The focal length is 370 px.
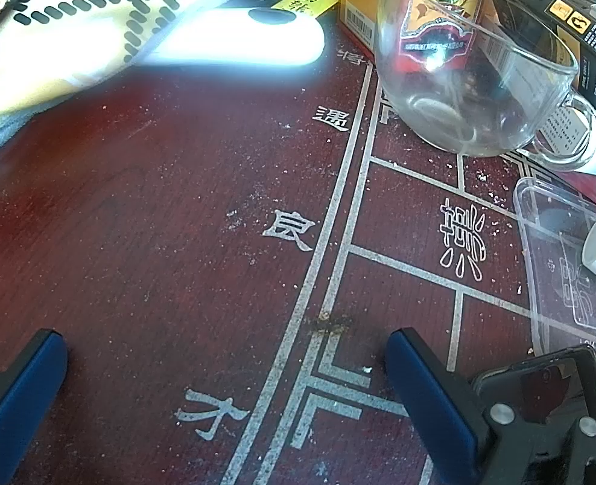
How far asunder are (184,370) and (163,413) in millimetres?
14

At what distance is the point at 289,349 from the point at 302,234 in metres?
0.04

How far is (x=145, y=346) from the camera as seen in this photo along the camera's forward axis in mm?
99

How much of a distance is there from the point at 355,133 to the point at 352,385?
11.2cm

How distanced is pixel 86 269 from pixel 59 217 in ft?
0.09

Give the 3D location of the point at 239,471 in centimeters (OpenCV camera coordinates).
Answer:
(-1.2, 6.0, 8.4)

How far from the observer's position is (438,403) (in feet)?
0.24

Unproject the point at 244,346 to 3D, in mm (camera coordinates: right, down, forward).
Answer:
(-15, 30, 105)

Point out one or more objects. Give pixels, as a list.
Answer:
- clear plastic tray [576, 284]
- yellow pillow [106, 11]
- glass cup [469, 78]
- phone [540, 386]

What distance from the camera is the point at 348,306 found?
11.8cm

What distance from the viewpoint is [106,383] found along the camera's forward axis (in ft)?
0.30

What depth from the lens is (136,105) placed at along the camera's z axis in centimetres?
15.7

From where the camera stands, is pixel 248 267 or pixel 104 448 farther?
pixel 248 267

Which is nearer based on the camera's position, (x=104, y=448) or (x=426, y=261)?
(x=104, y=448)

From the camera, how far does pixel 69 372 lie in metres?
0.09

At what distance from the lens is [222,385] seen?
97mm

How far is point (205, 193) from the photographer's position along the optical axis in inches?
5.28

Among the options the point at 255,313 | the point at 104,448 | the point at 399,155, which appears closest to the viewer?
the point at 104,448
